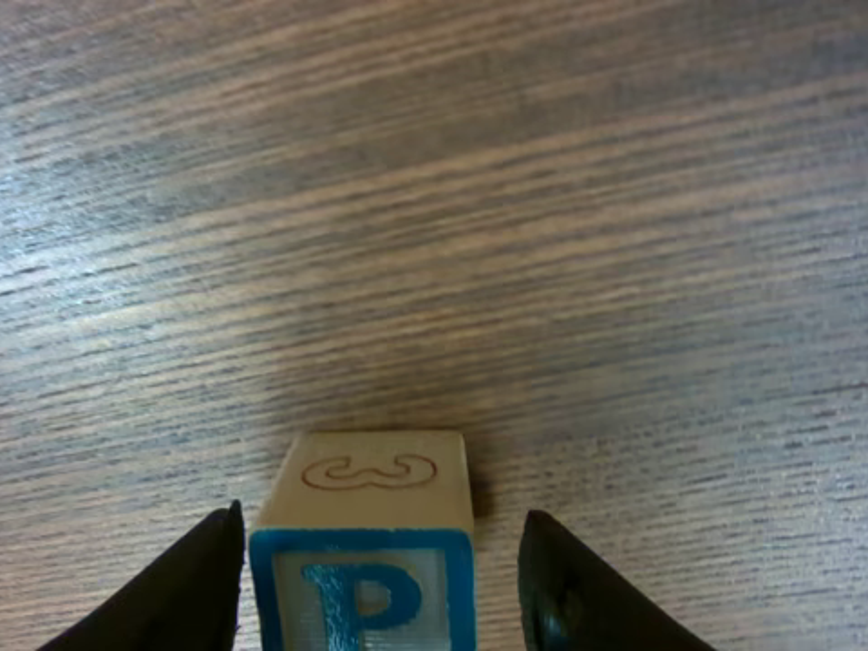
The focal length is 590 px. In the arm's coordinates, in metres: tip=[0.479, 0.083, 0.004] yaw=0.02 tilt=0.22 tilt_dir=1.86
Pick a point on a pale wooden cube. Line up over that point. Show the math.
Pale wooden cube: at (360, 534)
Where the gripper would land: (380, 539)
Gap right in the image ≈ -0.001 m
Gap up in the image ≈ 0.013 m
Image right, in the arm's axes = (cos(yaw), sin(yaw)) = (cos(0.02), sin(0.02)) = (1.000, 0.020)
Image up, in the arm's axes = (-sin(yaw), cos(yaw)) = (-0.020, 1.000)
Move = gap right · image right + gap up · image up = -0.001 · (1.000, 0.020) + 0.013 · (-0.020, 1.000) = (-0.001, 0.013) m
New position = tip + move = (0.479, 0.083) + (-0.001, 0.013) = (0.478, 0.096) m
Length of the move = √((-0.001)² + 0.013²) = 0.013 m
Already lined up (within 0.02 m)? 0.013 < 0.02, so yes
